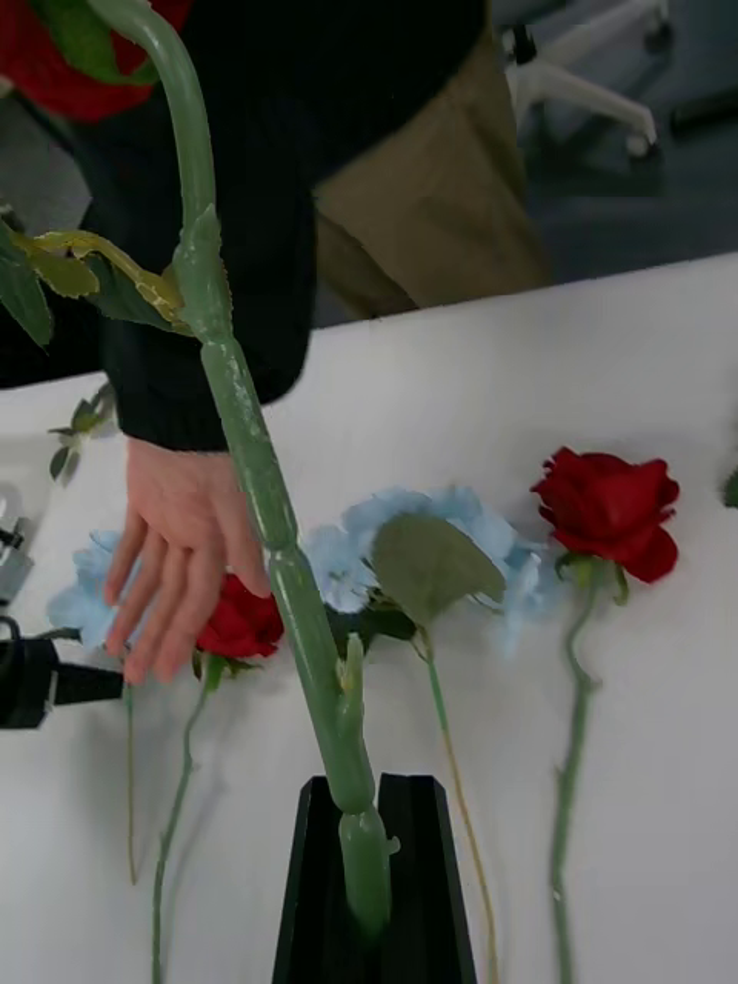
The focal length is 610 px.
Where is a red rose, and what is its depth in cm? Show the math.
Position in the image: (608, 508)
Endpoints: (600, 557), (613, 456)
Size in the image = √((613 − 600)² + (557 − 456)²) = 102 px
True size ≈ 5.9 cm
Depth = focal length × true size ÷ size in the image = 610 × 5.9 ÷ 102 = 35.3 cm
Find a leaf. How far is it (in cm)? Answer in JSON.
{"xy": [423, 569], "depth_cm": 36.1}
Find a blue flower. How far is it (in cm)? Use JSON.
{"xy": [342, 575], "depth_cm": 37.8}
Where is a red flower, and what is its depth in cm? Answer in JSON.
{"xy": [239, 623], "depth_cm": 44.8}
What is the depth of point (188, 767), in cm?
48.3
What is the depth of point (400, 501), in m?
0.397
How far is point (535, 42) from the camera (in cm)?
157.6
